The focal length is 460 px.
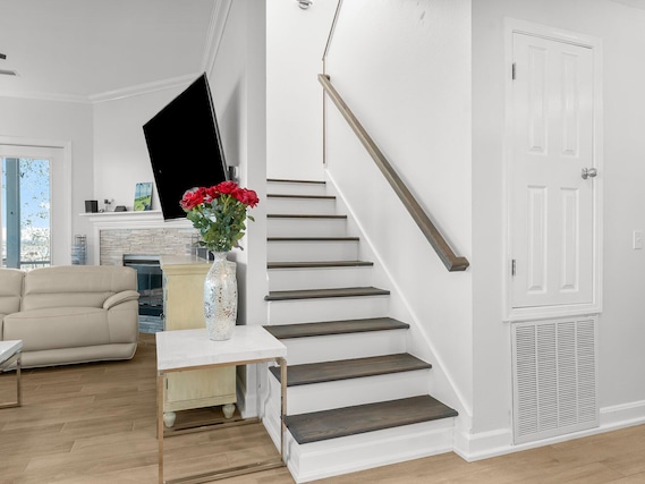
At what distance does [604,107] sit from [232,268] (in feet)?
7.56

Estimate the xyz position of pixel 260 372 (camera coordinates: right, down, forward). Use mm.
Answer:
(-373, 781, 2750)

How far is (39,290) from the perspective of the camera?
4109 millimetres

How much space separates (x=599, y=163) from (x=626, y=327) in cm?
99

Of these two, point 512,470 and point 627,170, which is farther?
point 627,170

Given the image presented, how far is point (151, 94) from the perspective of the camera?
5561mm

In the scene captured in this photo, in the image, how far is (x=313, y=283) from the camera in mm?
3298

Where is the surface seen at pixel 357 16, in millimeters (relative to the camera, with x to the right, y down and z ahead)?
(291, -1867, 3784)

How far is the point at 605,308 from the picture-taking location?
2.65m

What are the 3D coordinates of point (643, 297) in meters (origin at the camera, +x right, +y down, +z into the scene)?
(1.96, 0.34, 2.78)

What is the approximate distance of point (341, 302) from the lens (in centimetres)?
304

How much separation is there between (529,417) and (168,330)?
208cm

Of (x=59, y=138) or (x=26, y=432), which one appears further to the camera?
(x=59, y=138)

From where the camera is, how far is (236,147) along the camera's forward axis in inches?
130

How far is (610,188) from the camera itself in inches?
105

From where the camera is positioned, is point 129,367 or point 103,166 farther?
point 103,166

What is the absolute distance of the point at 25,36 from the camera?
13.5 feet

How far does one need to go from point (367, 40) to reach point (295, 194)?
151cm

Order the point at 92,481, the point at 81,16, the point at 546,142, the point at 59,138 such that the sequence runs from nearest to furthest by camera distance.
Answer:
1. the point at 92,481
2. the point at 546,142
3. the point at 81,16
4. the point at 59,138

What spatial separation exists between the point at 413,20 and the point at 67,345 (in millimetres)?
3635

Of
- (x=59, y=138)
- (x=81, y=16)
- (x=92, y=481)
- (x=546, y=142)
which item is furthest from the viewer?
(x=59, y=138)

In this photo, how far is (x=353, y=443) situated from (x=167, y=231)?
387cm

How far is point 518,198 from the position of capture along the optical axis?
2395 millimetres
